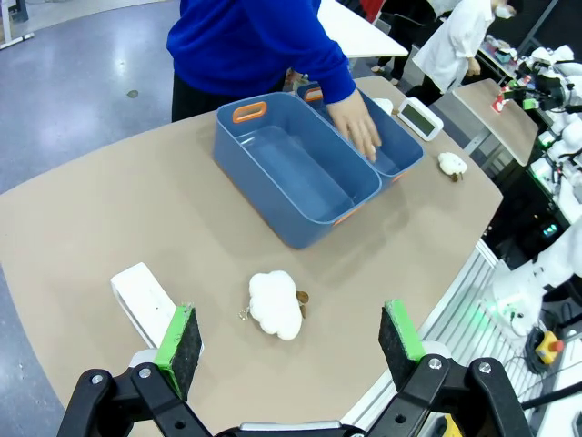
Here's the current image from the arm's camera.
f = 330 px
Say the depth of the spot at pixel 453,271. No need to be exact.
Answer:
Its depth is about 26 inches.
Say the depth of the spot at pixel 193,198. No need to be exact.
Answer:
Its depth is about 21 inches.
Say the depth of the spot at pixel 55,108. No need to be exact.
Answer:
Its depth is about 62 inches.
Say the depth of the spot at pixel 411,274. No need to be exact.
Answer:
Its depth is about 24 inches.
